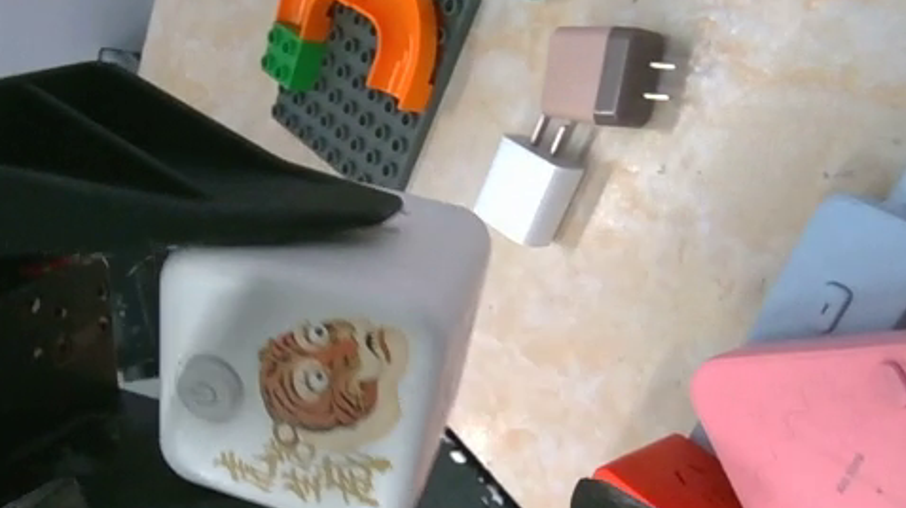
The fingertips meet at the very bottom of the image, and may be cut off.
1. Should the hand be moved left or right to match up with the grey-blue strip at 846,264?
I'd say right.
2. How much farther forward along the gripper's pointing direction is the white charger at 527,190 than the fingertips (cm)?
24.3 centimetres along the approach axis.
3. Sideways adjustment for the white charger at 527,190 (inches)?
Best guess: 3.5 inches to the right.
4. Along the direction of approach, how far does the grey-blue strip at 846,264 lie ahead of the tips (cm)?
13.9 centimetres.
